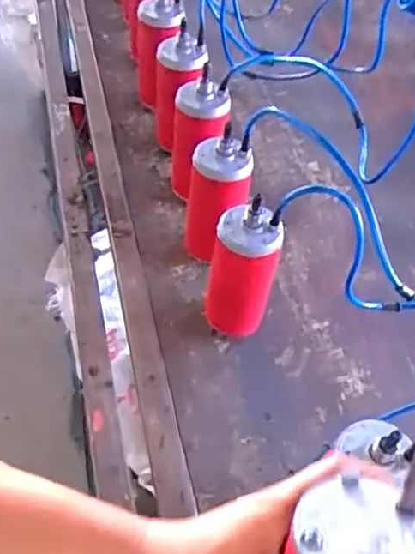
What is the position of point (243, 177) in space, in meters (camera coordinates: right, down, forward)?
(0.045, -0.123, 0.786)

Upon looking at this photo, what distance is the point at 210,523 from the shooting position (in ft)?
1.195

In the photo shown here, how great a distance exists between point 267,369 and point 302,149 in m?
0.425

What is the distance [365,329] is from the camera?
2.765ft

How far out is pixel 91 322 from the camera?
797 mm

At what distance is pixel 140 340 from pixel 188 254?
143mm

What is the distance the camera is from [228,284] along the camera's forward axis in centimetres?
75.9

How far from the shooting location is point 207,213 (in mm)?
847

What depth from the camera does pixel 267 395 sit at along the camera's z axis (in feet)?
2.525

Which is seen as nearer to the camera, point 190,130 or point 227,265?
point 227,265

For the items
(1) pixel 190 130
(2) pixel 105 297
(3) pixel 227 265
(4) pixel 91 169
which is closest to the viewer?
(3) pixel 227 265

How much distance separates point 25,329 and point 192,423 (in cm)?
119.6

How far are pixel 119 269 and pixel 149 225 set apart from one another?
0.092 m

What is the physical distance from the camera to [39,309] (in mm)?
1817

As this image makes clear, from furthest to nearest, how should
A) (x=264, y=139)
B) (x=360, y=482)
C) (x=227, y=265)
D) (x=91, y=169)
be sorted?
(x=91, y=169)
(x=264, y=139)
(x=227, y=265)
(x=360, y=482)

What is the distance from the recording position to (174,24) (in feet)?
3.297

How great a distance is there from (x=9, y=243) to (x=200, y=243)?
1146 mm

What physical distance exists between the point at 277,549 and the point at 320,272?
2.005 ft

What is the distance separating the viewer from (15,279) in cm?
183.1

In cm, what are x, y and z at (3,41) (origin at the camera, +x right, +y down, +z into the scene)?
(-69.5, -80.2, 217.7)

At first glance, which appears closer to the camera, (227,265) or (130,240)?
(227,265)

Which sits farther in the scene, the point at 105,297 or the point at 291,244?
the point at 105,297

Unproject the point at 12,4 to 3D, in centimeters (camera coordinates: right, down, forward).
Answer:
(-65.5, -91.3, 214.7)
